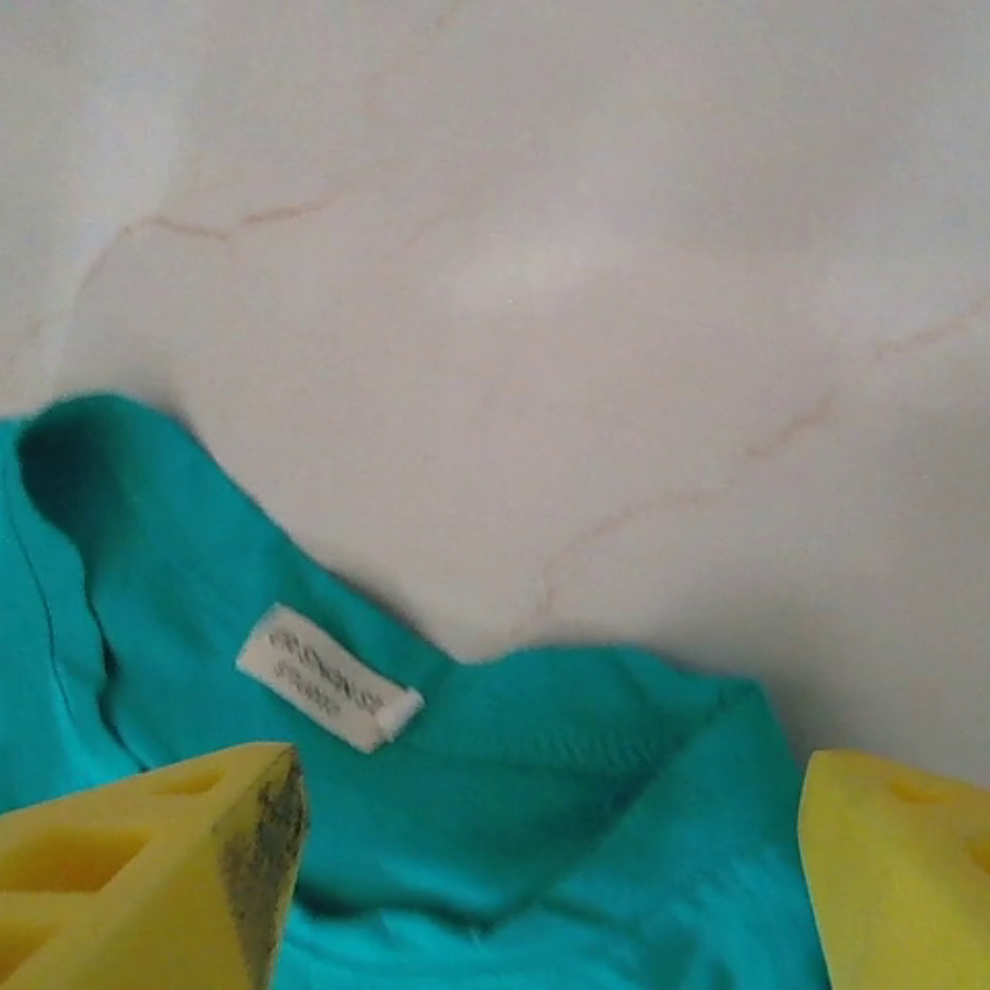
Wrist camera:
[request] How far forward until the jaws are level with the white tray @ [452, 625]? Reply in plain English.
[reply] I can't find the white tray in this picture.
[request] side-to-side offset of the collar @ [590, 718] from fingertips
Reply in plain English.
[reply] The lateral offset of the collar @ [590, 718] from the gripper fingertips is 0.7 cm right.
